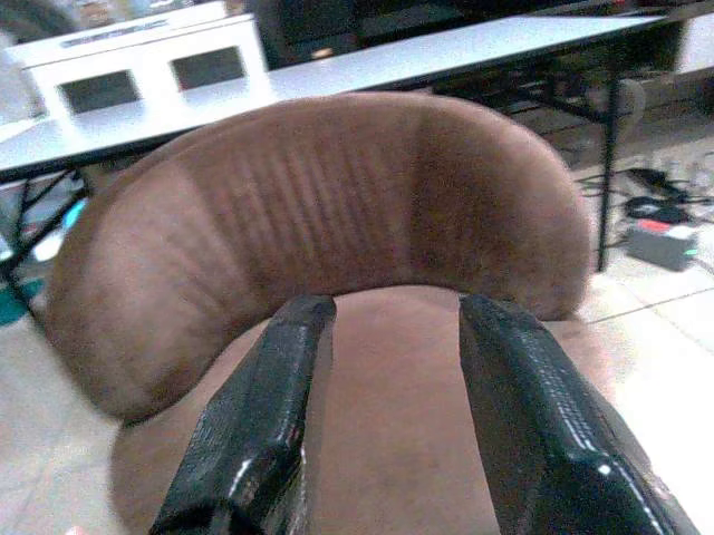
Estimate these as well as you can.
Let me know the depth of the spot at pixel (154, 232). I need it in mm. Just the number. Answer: 735
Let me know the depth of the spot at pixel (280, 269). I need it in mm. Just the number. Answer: 849
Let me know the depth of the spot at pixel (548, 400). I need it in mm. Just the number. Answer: 62
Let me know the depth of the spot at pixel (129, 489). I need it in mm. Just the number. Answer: 626
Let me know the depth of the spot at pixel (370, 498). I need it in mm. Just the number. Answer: 539
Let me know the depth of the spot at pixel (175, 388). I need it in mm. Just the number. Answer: 724
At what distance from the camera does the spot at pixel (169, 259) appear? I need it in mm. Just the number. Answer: 740
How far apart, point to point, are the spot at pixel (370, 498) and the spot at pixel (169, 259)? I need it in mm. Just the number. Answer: 482
